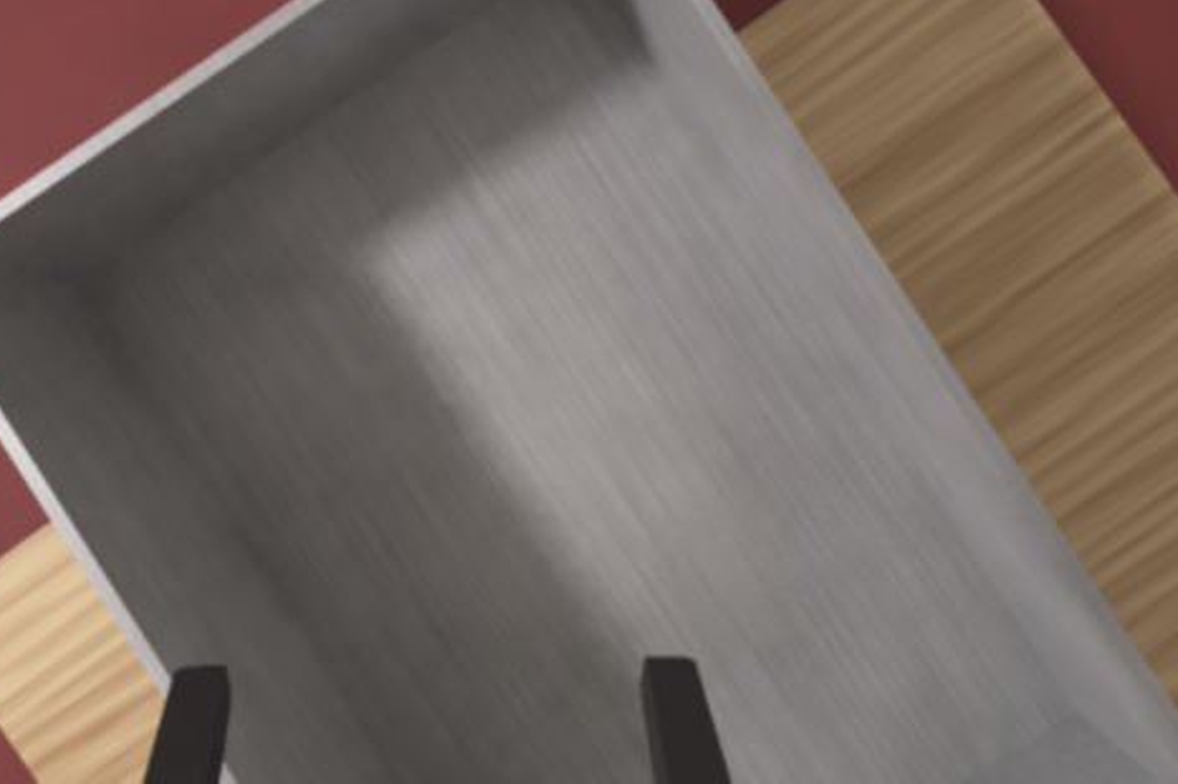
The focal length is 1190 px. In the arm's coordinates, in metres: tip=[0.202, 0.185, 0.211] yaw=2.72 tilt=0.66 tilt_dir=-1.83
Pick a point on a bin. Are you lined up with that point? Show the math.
Bin: at (524, 398)
Where the gripper would land if lowered vertically: (514, 470)
Offset right in the image ≈ 0.002 m
Offset up in the image ≈ 0.016 m
Image right, in the arm's axes = (cos(yaw), sin(yaw)) = (cos(2.72), sin(2.72)) = (-0.912, 0.409)
Image up, in the arm's axes = (-sin(yaw), cos(yaw)) = (-0.409, -0.912)
Move = offset right · image right + offset up · image up = 0.002 · (-0.912, 0.409) + 0.016 · (-0.409, -0.912) = (-0.008, -0.014) m
New position = tip + move = (0.202, 0.185) + (-0.008, -0.014) = (0.194, 0.171) m
Length of the move = √((-0.008)² + (-0.014)²) = 0.016 m
Lined up (within 0.02 m)? 0.016 < 0.02, so yes
